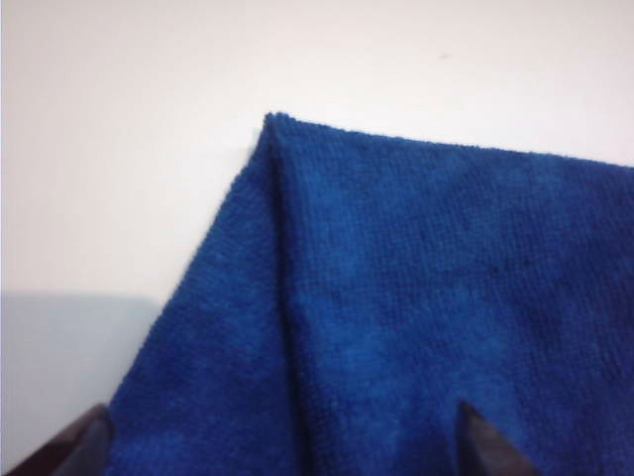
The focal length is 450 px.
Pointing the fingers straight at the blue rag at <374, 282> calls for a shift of 2.3 cm right and 0.7 cm up.
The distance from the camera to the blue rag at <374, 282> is 12.6 cm.
